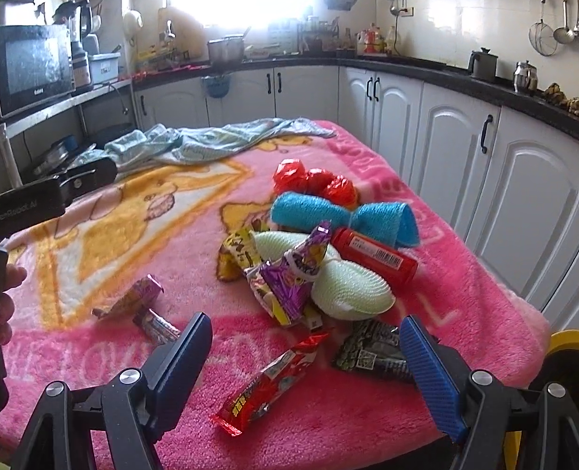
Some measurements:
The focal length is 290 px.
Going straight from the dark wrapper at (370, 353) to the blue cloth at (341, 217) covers 15.4 centimetres.
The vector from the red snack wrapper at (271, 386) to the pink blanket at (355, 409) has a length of 6.4 centimetres.
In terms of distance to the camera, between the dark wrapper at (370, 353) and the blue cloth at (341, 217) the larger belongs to the blue cloth.
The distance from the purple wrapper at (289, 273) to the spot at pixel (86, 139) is 173.3 centimetres.
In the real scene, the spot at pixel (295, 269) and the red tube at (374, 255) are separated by 9.7 centimetres, point to point.
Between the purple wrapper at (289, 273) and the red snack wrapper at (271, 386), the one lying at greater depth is the purple wrapper.
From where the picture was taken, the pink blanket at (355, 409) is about 17.7 centimetres away.
